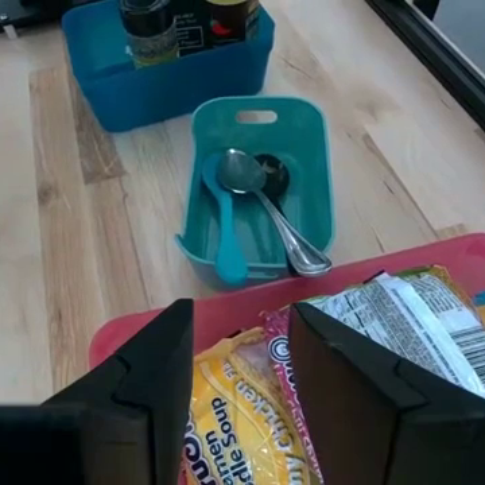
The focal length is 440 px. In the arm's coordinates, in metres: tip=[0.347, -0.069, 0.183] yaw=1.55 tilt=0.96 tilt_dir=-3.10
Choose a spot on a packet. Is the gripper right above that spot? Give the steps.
Packet: at (243, 442)
Going straight down, the gripper lands at: (246, 439)
Offset right in the image ≈ -0.001 m
Offset up in the image ≈ -0.001 m
Image right, in the arm's axes = (cos(yaw), sin(yaw)) = (cos(1.55), sin(1.55)) = (0.021, 1.000)
Image up, in the arm's axes = (-sin(yaw), cos(yaw)) = (-1.000, 0.021)
Move = offset right × image right + offset up × image up = -0.001 × (0.021, 1.000) + (-0.001) × (-1.000, 0.021) = (0.001, -0.001) m
New position = tip + move = (0.347, -0.069) + (0.001, -0.001) = (0.348, -0.070) m
Length of the move = √(0.001² + (-0.001)²) = 0.001 m
Lined up (within 0.02 m)? 0.001 < 0.02, so yes
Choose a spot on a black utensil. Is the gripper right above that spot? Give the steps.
Black utensil: at (275, 169)
Going straight down, the gripper lands at: (246, 439)
Offset right in the image ≈ 0.036 m
Offset up in the image ≈ 0.219 m
Image right, in the arm's axes = (cos(yaw), sin(yaw)) = (cos(1.55), sin(1.55)) = (0.021, 1.000)
Image up, in the arm's axes = (-sin(yaw), cos(yaw)) = (-1.000, 0.021)
Move = offset right × image right + offset up × image up = 0.036 × (0.021, 1.000) + 0.219 × (-1.000, 0.021) = (-0.218, 0.041) m
New position = tip + move = (0.347, -0.069) + (-0.218, 0.041) = (0.129, -0.028) m
Length of the move = √((-0.218)² + 0.041²) = 0.222 m
Lined up (within 0.02 m)? 0.222 ≥ 0.02, so no
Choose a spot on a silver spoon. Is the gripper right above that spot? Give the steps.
Silver spoon: at (239, 170)
Going straight down, the gripper lands at: (246, 439)
Offset right in the image ≈ 0.005 m
Offset up in the image ≈ 0.213 m
Image right, in the arm's axes = (cos(yaw), sin(yaw)) = (cos(1.55), sin(1.55)) = (0.021, 1.000)
Image up, in the arm's axes = (-sin(yaw), cos(yaw)) = (-1.000, 0.021)
Move = offset right × image right + offset up × image up = 0.005 × (0.021, 1.000) + 0.213 × (-1.000, 0.021) = (-0.213, 0.009) m
New position = tip + move = (0.347, -0.069) + (-0.213, 0.009) = (0.134, -0.060) m
Length of the move = √((-0.213)² + 0.009²) = 0.213 m
Lined up (within 0.02 m)? 0.213 ≥ 0.02, so no
